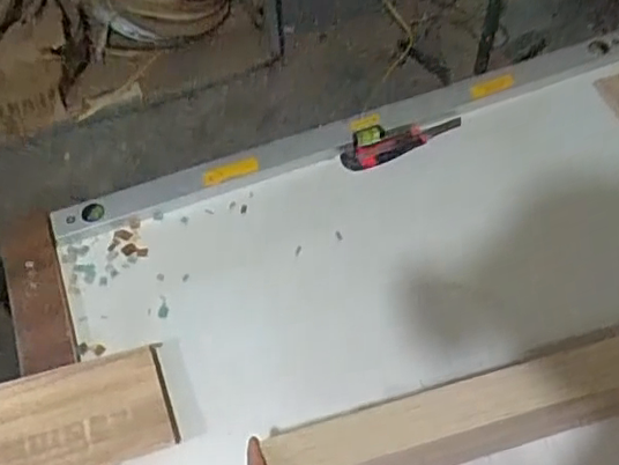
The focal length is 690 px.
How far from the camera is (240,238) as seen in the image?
1031 mm

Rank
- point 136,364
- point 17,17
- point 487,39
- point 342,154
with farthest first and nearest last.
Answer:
point 487,39
point 17,17
point 342,154
point 136,364

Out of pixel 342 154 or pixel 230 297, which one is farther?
pixel 342 154

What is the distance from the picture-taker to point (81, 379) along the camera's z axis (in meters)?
0.847

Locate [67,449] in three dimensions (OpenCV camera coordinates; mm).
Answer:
(-276, 247, 783)

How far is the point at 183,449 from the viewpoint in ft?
2.742

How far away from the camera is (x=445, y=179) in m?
1.115

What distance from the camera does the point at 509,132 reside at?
3.807 ft

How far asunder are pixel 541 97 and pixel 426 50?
3.856 feet

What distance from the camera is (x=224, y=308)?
0.973 m

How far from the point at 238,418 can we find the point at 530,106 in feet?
2.398

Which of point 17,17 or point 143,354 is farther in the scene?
point 17,17

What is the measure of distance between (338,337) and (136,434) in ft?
1.008

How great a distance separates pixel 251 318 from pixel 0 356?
56.1cm

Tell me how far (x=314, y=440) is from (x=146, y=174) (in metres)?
1.705

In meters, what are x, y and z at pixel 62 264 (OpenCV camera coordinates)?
(-0.355, 0.046, 0.987)

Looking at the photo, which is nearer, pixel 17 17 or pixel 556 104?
pixel 556 104

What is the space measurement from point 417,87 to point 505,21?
0.415 meters

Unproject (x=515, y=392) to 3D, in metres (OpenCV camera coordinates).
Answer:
(0.215, 0.167, 0.724)

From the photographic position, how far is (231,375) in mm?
916

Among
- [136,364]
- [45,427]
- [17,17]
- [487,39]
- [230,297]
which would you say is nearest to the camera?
[45,427]

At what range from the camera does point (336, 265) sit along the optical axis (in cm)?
103.3

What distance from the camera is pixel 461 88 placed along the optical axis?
1188 millimetres
